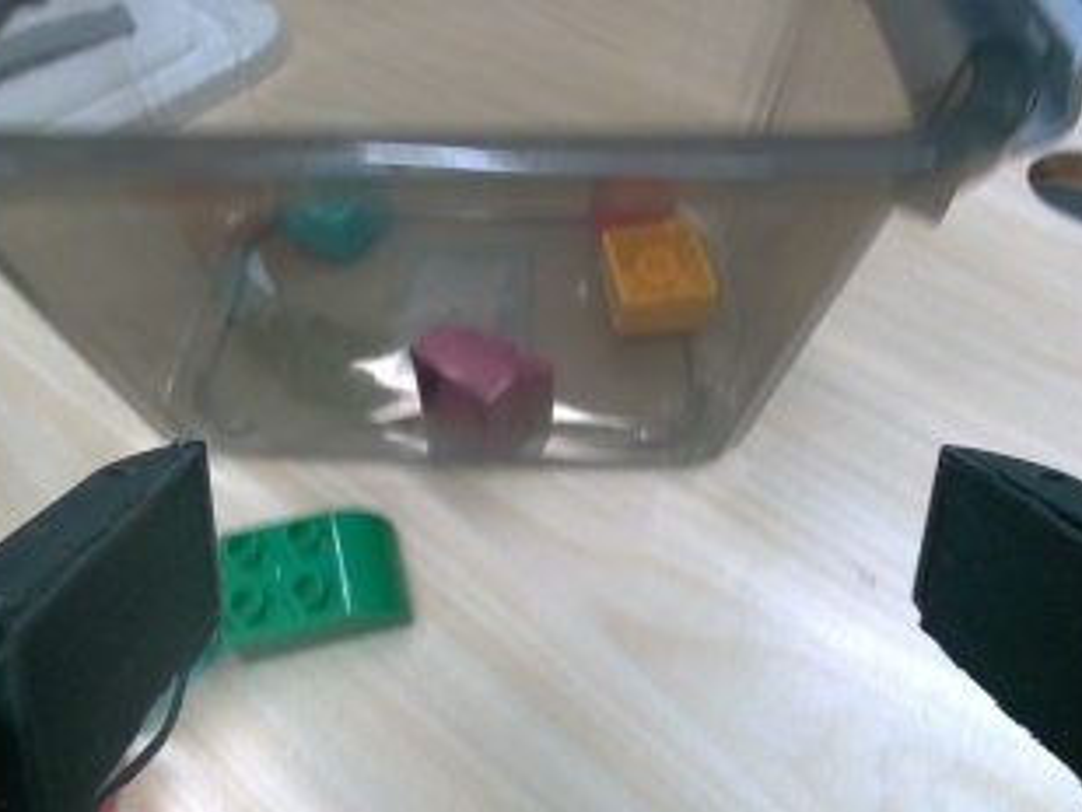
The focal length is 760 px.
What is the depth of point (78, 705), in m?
0.063
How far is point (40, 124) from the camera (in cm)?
21.7
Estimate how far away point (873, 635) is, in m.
0.209
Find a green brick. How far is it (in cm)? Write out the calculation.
Pixel: (309, 582)
Opposite edges: (293, 518), (321, 640)
Apparent size = √((321 - 293)² + (640 - 518)²) = 125 px
Physical size ≈ 3.4 cm
Depth = focal length · physical size / apparent size = 760 · 3.4 / 125 = 20.7 cm
